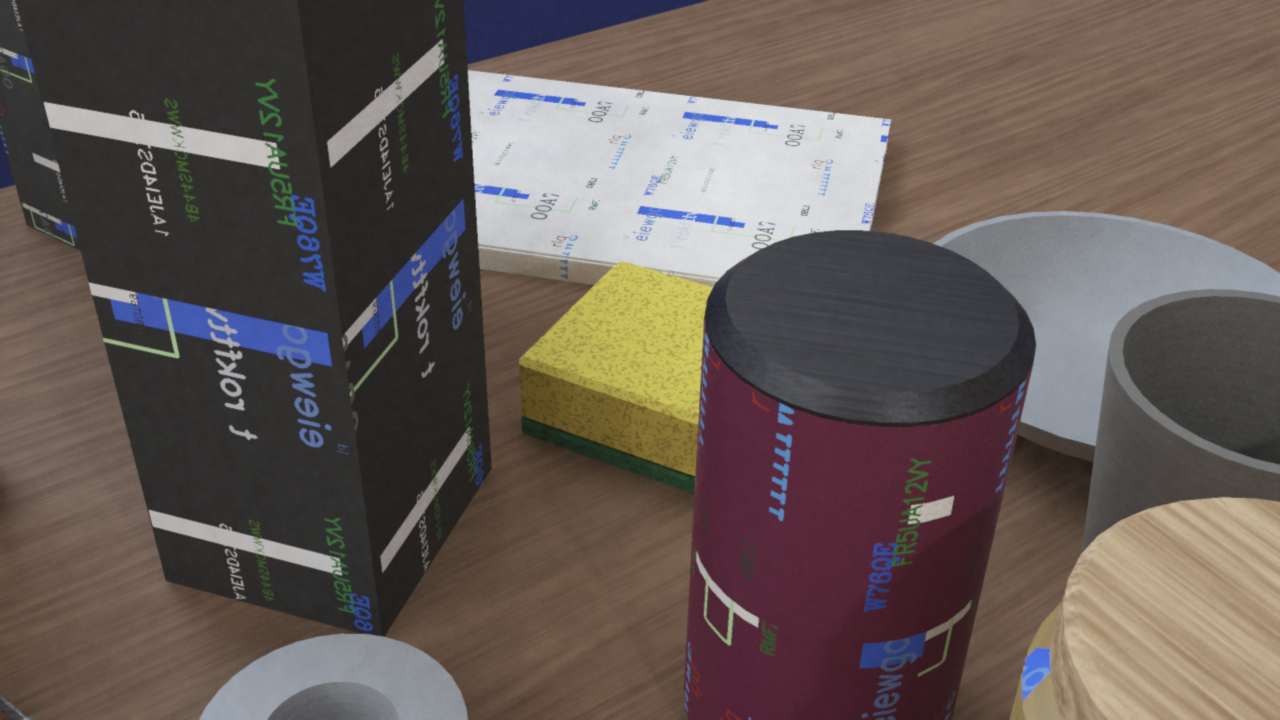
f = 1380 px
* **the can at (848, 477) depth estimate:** 26.0 cm
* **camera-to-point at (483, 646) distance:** 36.2 cm
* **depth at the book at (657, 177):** 54.9 cm
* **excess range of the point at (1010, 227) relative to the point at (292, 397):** 17.0 cm
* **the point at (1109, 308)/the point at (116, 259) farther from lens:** the point at (1109, 308)
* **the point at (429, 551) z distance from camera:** 38.2 cm
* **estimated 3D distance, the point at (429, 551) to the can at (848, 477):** 16.0 cm
